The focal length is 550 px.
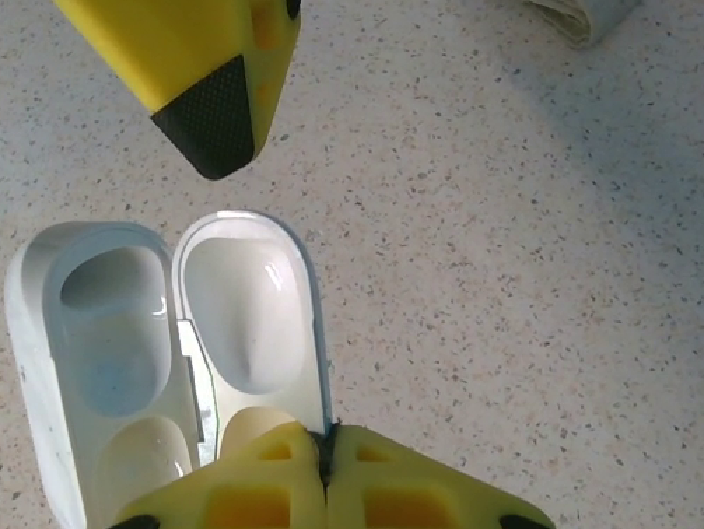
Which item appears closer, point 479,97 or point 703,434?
point 703,434

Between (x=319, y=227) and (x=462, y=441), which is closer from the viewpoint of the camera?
(x=462, y=441)

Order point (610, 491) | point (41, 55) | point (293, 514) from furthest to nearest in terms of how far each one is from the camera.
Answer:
point (41, 55), point (610, 491), point (293, 514)

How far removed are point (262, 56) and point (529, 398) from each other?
9.21 inches

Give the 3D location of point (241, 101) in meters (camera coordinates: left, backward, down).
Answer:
(0.022, -0.108, -0.033)

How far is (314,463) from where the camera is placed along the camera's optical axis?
0.08 meters

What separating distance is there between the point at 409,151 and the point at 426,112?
26 mm

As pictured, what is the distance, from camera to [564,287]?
0.30 meters

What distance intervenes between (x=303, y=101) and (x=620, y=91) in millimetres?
182

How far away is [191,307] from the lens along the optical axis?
0.08 metres

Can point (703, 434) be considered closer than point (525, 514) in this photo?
No

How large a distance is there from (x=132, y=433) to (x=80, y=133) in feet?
1.02

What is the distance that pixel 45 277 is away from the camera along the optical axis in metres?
0.07

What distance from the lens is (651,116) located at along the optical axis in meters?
0.31

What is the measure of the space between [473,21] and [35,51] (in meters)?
0.29

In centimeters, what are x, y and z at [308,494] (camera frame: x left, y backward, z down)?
(0.5, -6.7, 2.8)

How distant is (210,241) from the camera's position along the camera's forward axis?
8.0 cm

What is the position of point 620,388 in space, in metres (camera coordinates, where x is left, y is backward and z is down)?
(-0.135, -0.283, 0.062)

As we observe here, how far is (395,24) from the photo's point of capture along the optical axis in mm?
336

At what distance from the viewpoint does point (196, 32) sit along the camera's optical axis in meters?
0.10

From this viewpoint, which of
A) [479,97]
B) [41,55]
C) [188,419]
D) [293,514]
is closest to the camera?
[293,514]

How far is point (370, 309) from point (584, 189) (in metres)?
0.13

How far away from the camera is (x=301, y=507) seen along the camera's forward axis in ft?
0.21
